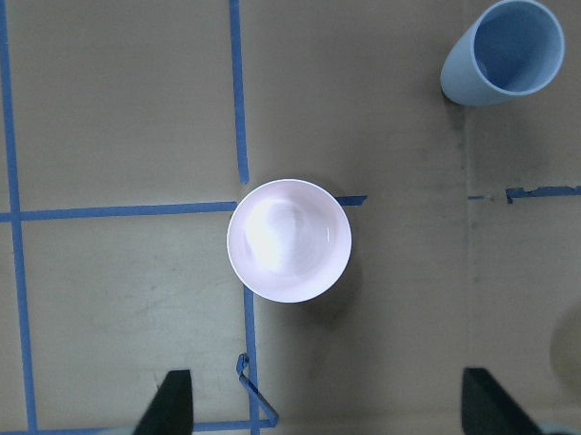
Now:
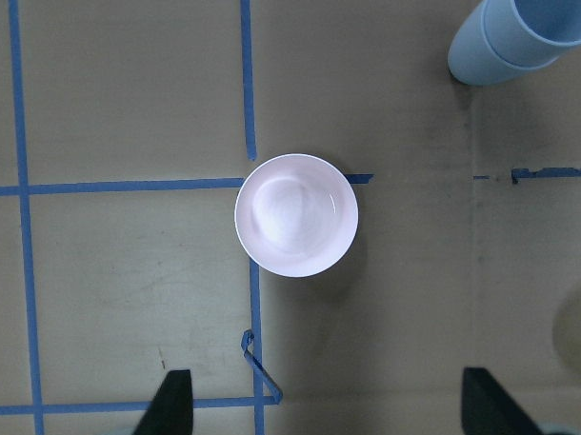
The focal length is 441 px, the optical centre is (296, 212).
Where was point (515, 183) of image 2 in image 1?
[510, 202]
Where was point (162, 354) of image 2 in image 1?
[157, 379]
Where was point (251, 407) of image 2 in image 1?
[248, 431]
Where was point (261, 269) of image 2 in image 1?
[254, 294]
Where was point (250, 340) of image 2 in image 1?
[246, 363]
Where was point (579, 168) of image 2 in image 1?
[575, 187]
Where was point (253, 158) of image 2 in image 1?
[246, 181]
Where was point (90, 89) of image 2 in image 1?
[80, 115]
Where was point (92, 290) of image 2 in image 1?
[86, 316]
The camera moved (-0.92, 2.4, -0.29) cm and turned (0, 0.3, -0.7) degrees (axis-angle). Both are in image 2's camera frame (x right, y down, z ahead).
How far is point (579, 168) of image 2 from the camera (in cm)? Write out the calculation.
Same point in image 1: (575, 187)
Lens distortion: small
Without the rotation = (575, 187) rotated by (0, -0.3, 0.7) degrees = (572, 190)
Disparity in y = 190 - 168 = 22 px
Pixels from centre = 190 - 212 = -22 px
Depth = (focal length * move down - pixels from centre * move ahead) / disparity = (441 * 2.4 - (-22) * (-0.29)) / 22 = (1058.4 - 6.38) / 22 = 1052.02 / 22 = 47.8 cm
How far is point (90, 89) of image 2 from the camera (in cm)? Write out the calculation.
Same point in image 1: (80, 115)
Lens distortion: small
Without the rotation = (80, 115) rotated by (0, -0.3, 0.7) degrees = (78, 112)
Disparity in y = 112 - 89 = 23 px
Pixels from centre = 112 - 212 = -100 px
Depth = (focal length * move down - pixels from centre * move ahead) / disparity = (441 * 2.4 - (-100) * (-0.29)) / 23 = (1058.4 - 29) / 23 = 1029.4 / 23 = 44.8 cm
